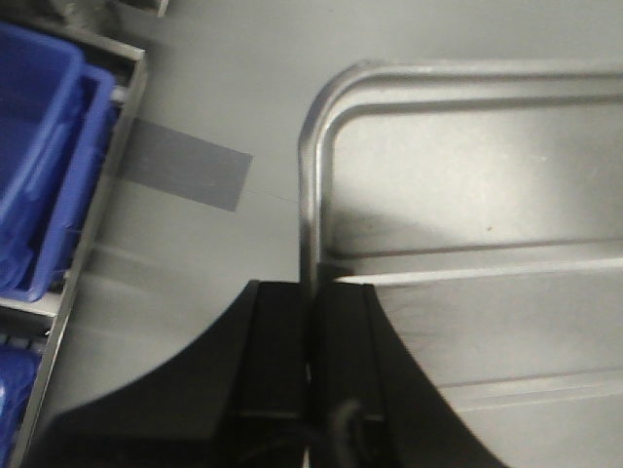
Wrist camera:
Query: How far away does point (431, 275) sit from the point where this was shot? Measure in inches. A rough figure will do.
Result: 6 in
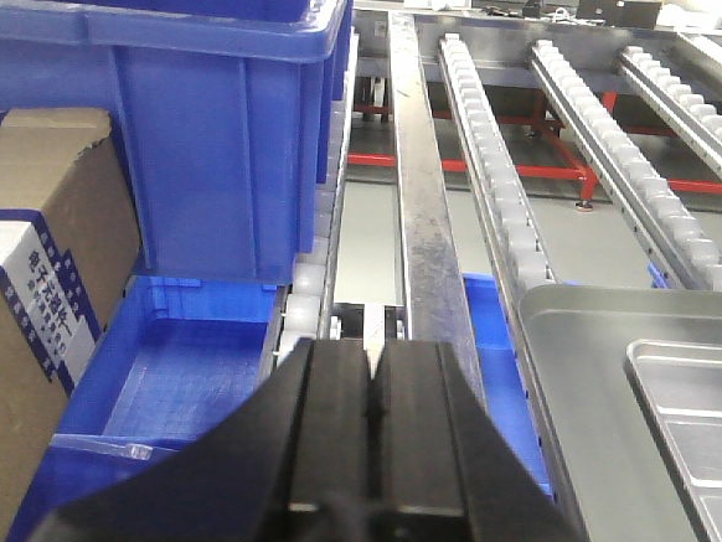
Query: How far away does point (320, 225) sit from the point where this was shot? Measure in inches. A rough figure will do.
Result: 18 in
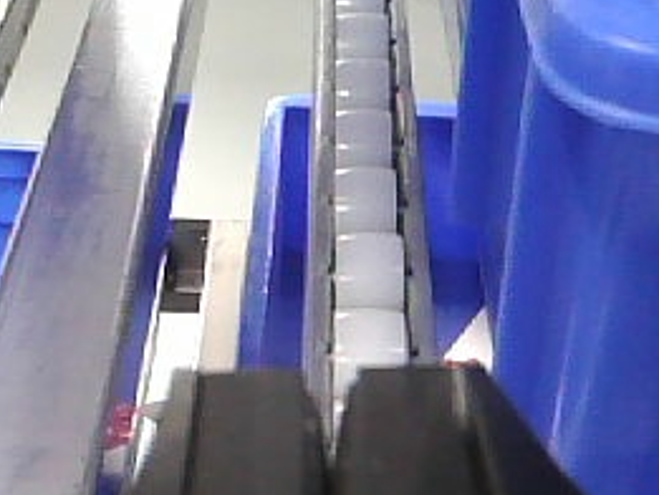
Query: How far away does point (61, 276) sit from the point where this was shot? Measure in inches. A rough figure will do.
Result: 13 in
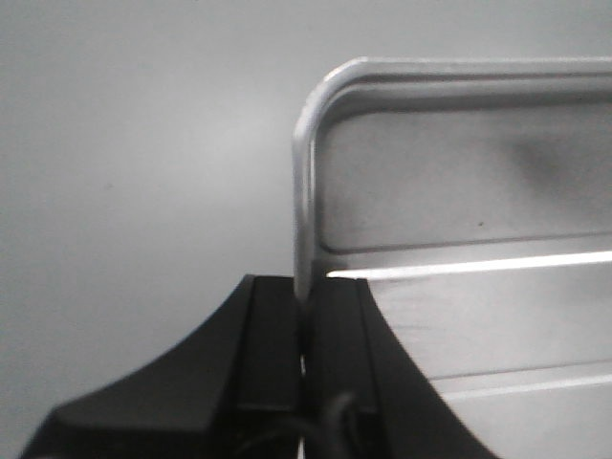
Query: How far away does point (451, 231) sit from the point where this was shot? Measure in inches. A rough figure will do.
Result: 7 in
